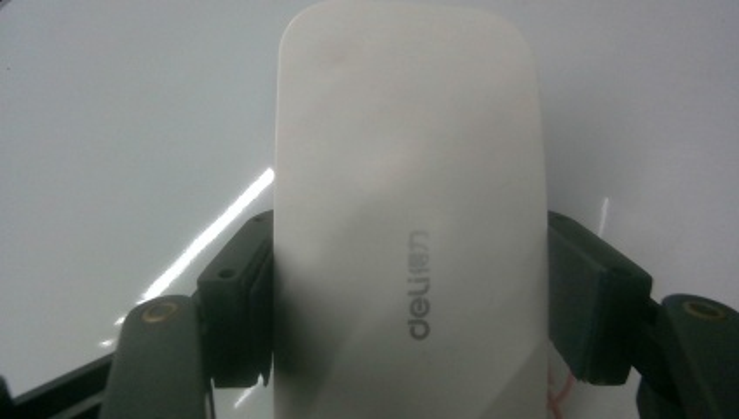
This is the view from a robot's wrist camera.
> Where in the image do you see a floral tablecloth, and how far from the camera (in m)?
not found
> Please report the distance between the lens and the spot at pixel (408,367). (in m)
0.081 m
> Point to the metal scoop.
no metal scoop in this image
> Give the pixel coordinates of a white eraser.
(410,227)
